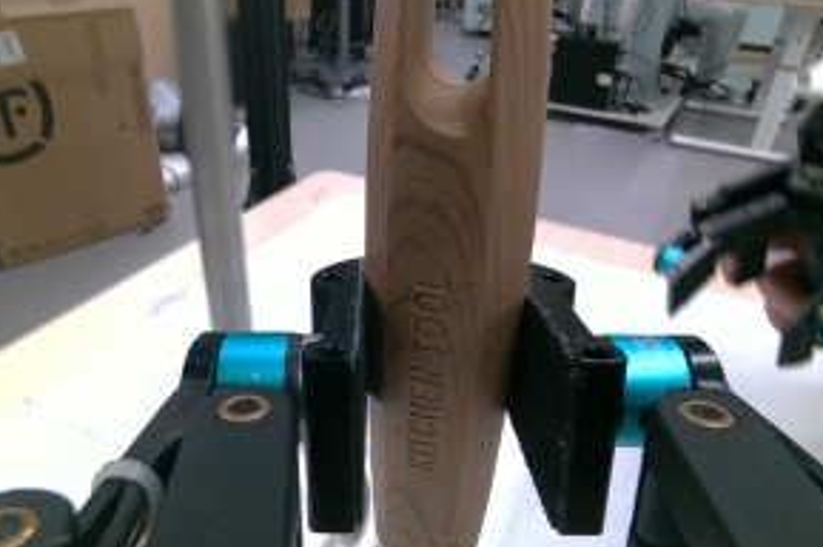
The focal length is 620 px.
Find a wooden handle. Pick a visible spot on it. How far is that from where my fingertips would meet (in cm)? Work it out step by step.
Where the fingertips would meet: at (432, 316), depth ≈ 11.2 cm
Wooden handle: at (454, 132), depth ≈ 8.0 cm
Ahead = object depth − fingertip depth = 8.0 − 11.2 = -3.2 cm
Right of the fingertips ≈ 0.0 cm
Down from the fingertips ≈ -2.6 cm
Total distance = √(ahead² + right² + down²) = √((-3.2)² + 0.0² + (-2.6)²) = 4.1 cm
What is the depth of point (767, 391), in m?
0.440
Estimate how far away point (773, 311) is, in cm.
35.0
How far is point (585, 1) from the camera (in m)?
3.339
